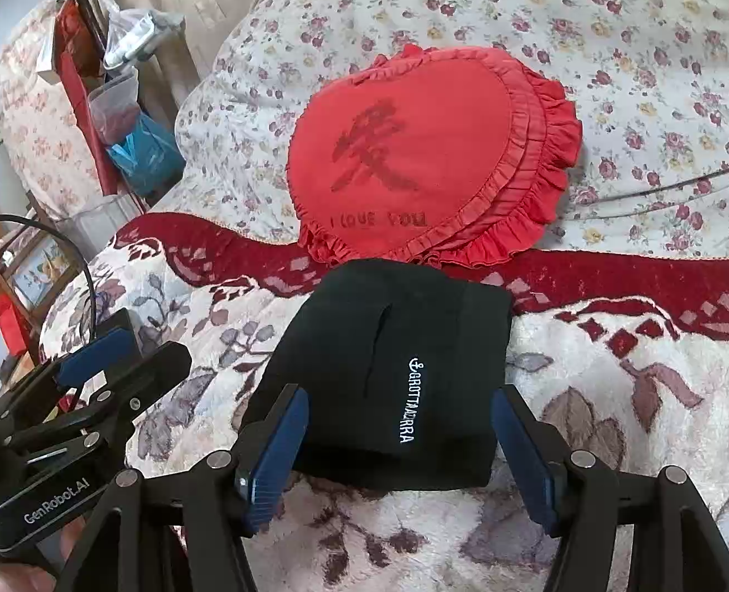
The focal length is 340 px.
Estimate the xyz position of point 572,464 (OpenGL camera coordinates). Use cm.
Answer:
(5.1, -4.2, -6.6)

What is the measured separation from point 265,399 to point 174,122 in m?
1.33

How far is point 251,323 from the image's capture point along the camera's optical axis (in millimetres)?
399

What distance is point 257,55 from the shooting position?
561 millimetres

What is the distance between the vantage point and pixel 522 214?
1.141 feet

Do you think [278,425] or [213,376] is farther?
[213,376]

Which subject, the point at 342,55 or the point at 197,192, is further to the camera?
the point at 197,192

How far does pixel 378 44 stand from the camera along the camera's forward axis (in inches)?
17.57

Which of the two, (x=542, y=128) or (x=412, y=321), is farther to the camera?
(x=542, y=128)

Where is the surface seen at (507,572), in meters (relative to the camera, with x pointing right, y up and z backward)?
(0.079, -0.163, -0.137)

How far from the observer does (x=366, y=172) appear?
15.53 inches

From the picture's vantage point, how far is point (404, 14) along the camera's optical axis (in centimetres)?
40.0

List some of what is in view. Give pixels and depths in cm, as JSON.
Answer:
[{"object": "plush floral blanket", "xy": [640, 436], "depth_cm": 15.7}, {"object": "black pants", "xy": [392, 382], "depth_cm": 21.9}, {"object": "red heart-shaped cushion", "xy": [424, 155], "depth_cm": 35.8}]

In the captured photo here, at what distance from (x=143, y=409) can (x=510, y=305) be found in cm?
24.7

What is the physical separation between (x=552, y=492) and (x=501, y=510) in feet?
0.47

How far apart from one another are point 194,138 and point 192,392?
712mm

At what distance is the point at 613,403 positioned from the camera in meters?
0.19

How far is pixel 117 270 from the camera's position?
54.3 cm
